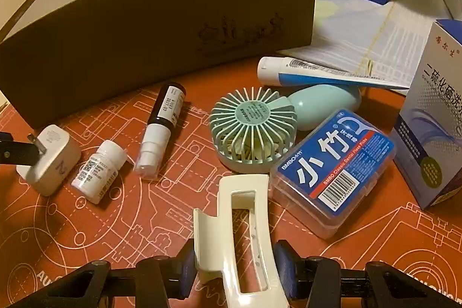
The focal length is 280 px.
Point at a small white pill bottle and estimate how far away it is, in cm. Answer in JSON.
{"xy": [99, 171], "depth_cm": 19.6}
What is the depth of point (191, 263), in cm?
11.5
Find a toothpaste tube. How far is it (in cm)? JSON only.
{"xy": [313, 73], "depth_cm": 21.2}
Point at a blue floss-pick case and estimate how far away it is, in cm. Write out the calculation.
Location: (336, 167)
Edges: (299, 142), (364, 198)
Apparent size = √((364 − 299)² + (198 − 142)²) = 86 px
True size ≈ 5.5 cm
Depth = focal length × true size / apparent size = 280 × 5.5 / 86 = 17.9 cm
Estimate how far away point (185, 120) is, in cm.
24.3
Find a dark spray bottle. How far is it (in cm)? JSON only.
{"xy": [163, 129], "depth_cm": 21.7}
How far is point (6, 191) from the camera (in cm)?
22.7
